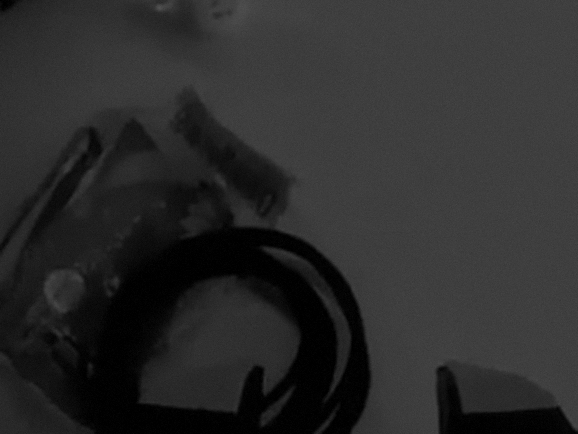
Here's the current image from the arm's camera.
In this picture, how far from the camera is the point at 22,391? 0.175 meters
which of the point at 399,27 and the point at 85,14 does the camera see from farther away the point at 85,14
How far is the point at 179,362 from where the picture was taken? 0.186 meters
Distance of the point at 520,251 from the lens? 0.189 meters
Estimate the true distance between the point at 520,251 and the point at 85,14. 0.428 meters
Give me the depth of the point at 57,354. 0.167 meters
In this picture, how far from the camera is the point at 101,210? 0.201 meters
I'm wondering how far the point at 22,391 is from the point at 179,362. 0.078 meters
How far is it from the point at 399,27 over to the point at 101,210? 0.233 meters
